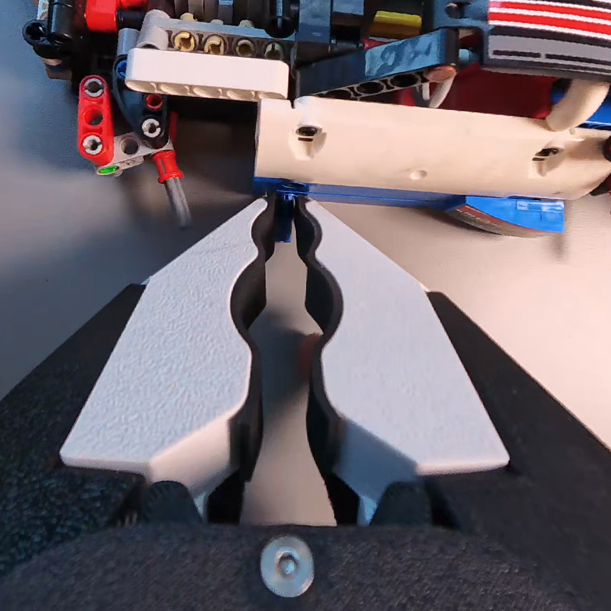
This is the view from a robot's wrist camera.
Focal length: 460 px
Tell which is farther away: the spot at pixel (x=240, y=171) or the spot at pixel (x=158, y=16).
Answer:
the spot at pixel (x=240, y=171)
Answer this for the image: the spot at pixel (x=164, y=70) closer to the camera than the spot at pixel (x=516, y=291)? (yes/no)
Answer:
yes
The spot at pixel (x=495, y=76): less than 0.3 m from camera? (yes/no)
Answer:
yes
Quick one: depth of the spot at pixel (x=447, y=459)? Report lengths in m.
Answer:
0.068 m
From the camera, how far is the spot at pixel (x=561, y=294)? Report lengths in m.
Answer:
0.169 m
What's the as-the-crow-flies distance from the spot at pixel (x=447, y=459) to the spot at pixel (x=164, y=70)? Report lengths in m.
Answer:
0.098 m
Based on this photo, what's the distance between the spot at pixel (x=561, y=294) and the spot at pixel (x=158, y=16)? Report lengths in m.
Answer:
0.159 m
